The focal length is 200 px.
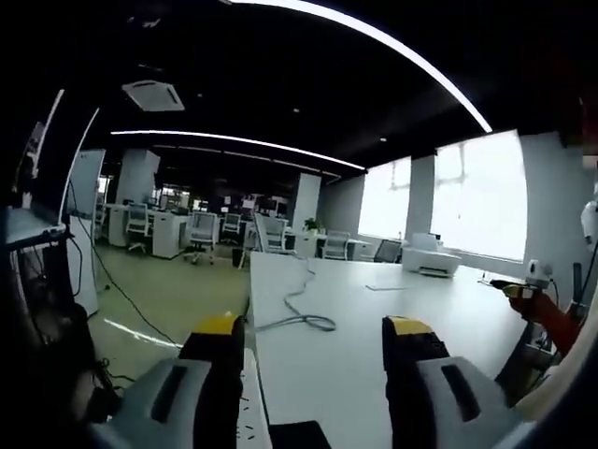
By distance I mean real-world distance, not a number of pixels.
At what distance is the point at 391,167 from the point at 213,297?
4.228m

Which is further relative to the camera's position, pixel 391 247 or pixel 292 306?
pixel 391 247

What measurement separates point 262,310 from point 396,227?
3.828 metres

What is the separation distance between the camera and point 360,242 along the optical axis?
3683 millimetres

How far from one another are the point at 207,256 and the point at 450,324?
3.978 m

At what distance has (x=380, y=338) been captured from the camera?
348 mm

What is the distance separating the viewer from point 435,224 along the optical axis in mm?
2815

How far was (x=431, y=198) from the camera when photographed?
2915 mm

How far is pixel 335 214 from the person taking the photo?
6.118m

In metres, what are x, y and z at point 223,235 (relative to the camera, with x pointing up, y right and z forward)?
(-0.245, -2.460, 5.197)

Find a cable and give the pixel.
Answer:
(297, 318)

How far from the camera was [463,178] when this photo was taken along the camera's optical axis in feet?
7.565

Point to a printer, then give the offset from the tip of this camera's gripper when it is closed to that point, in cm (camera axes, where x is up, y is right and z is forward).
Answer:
(430, 262), offset (-18.8, 80.5, 99.7)

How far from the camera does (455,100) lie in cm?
160.4

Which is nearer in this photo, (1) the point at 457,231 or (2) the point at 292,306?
(2) the point at 292,306

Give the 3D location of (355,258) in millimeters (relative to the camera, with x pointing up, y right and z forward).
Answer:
(-620, 877, 3704)

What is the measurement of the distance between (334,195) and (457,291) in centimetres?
575.3

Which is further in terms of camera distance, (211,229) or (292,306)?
(211,229)

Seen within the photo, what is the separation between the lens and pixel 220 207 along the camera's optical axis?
4948 millimetres
